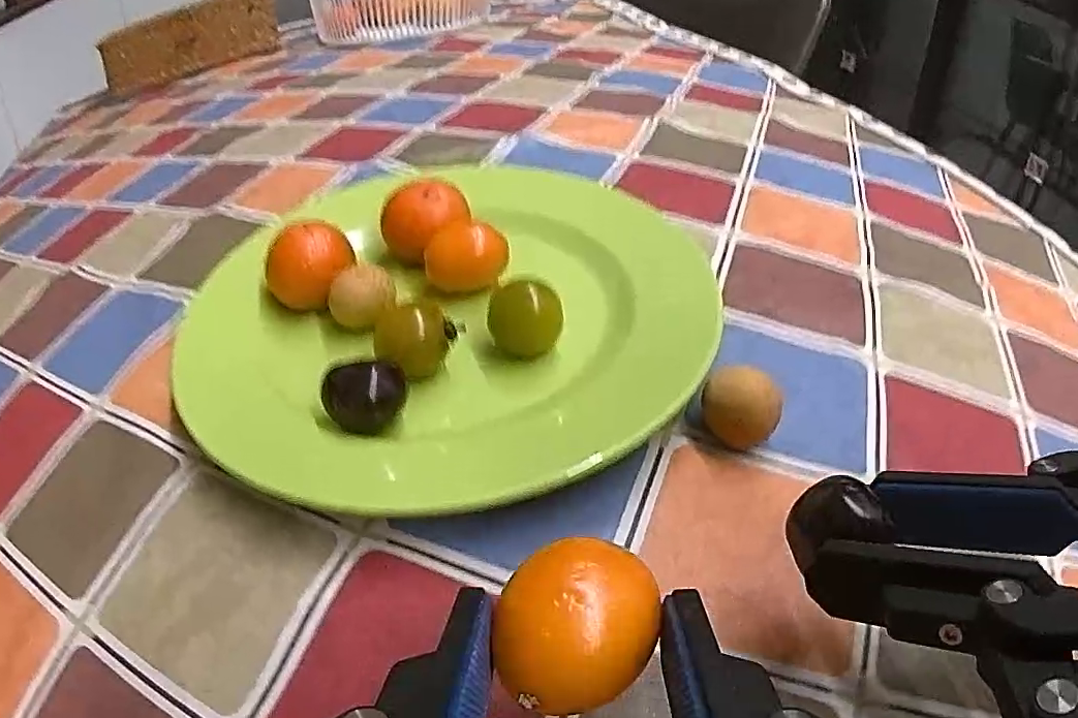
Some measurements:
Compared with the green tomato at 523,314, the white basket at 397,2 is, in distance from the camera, farther.
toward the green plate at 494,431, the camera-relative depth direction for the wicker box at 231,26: closer
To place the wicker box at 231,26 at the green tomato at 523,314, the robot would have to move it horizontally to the right in the image.
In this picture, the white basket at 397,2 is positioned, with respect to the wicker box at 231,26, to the right.
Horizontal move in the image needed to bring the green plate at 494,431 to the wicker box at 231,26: left.
